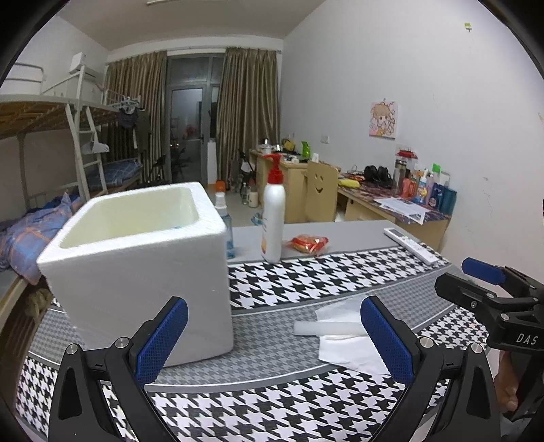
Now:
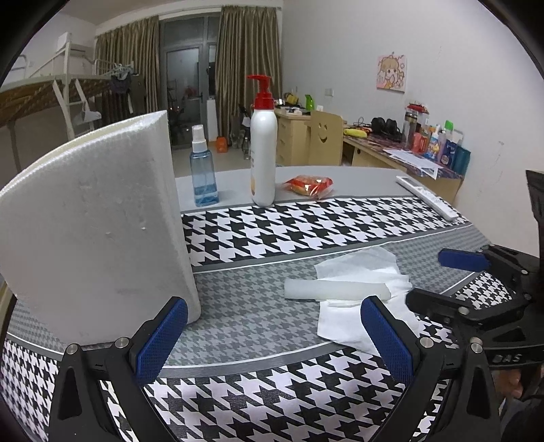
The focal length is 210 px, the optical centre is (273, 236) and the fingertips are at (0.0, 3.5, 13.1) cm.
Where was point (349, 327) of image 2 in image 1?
[342, 353]
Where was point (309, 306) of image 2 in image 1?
[312, 340]
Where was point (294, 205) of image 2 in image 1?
[297, 262]
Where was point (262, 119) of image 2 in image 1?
[275, 193]
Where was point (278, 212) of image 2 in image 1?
[284, 268]
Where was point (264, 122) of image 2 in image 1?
[276, 195]
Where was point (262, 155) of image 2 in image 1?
[274, 223]
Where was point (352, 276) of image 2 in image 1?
[344, 318]
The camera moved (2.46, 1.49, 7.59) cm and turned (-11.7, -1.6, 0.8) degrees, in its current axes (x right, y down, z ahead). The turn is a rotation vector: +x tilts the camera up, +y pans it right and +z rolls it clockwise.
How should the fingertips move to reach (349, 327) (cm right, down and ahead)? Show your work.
Same point in image 1: (342, 353)
Lens distortion: too large to triangulate
Depth by eye ≈ 16.2 cm
Right of the camera ≈ 6.6 cm
Down from the camera ≈ 7.8 cm
From the fingertips = (right, down, depth) - fingertips = (6.6, 7.8, 16.2) - (0.0, 3.5, 13.1) = (6.6, 4.3, 3.1) cm
Between the fingers? no
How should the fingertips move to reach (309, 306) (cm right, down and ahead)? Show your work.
Same point in image 1: (312, 340)
Lens distortion: too large to triangulate
Depth by eye ≈ 18.8 cm
Right of the camera ≈ 3.4 cm
Down from the camera ≈ 6.5 cm
From the fingertips = (right, down, depth) - fingertips = (3.4, 6.5, 18.8) - (0.0, 3.5, 13.1) = (3.4, 3.0, 5.7) cm
Between the fingers? no
